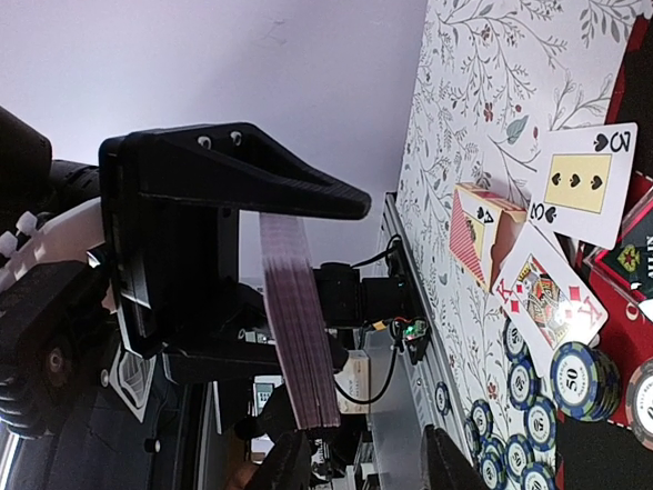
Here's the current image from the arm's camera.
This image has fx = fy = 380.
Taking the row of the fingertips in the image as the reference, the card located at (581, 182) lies above it.
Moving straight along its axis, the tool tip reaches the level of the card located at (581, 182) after 117 mm.
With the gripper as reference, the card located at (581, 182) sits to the right.
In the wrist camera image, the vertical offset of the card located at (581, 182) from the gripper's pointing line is 45 mm up.
